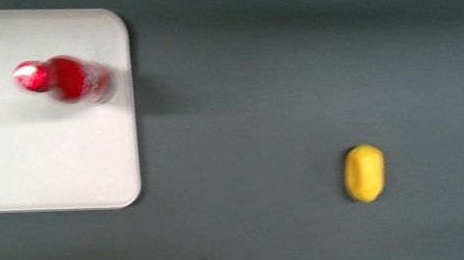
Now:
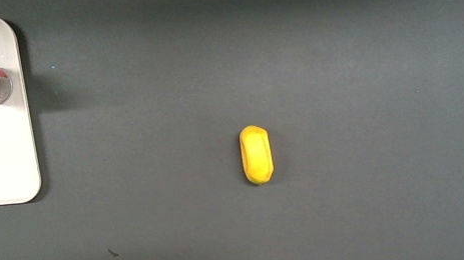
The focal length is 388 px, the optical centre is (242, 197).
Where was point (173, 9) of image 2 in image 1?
[295, 17]
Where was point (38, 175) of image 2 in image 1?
[138, 180]
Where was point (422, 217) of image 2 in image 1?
out of view
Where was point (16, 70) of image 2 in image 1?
[123, 69]
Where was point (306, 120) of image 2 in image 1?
[412, 141]
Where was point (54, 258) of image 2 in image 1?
out of view
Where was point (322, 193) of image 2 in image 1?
[417, 212]
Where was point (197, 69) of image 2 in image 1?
[313, 82]
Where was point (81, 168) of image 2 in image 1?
[182, 175]
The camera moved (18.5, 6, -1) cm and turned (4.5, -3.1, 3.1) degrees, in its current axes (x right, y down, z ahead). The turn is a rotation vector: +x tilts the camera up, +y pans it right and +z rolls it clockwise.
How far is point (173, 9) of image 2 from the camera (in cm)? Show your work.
Same point in image 1: (295, 17)
Lens distortion: small
With the camera's turn undone = (295, 17) rotated by (-4.5, 3.1, -3.1) degrees = (306, 48)
Disparity in x = 306 - 173 = 133 px
Pixels from centre = 306 - 242 = 64 px
Depth = (focal length * move right - pixels from centre * move ahead) / disparity = (388 * 18.5 - 64 * (-1)) / 133 = (7178 - (-64)) / 133 = 7242 / 133 = 54.5 cm
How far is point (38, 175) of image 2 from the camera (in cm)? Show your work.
Same point in image 1: (138, 180)
Lens distortion: small
With the camera's turn undone = (138, 180) rotated by (-4.5, 3.1, -3.1) degrees = (160, 216)
Disparity in x = 160 - 38 = 122 px
Pixels from centre = 160 - 242 = -82 px
Depth = (focal length * move right - pixels from centre * move ahead) / disparity = (388 * 18.5 - (-82) * (-1)) / 122 = (7178 - 82) / 122 = 7096 / 122 = 58.2 cm
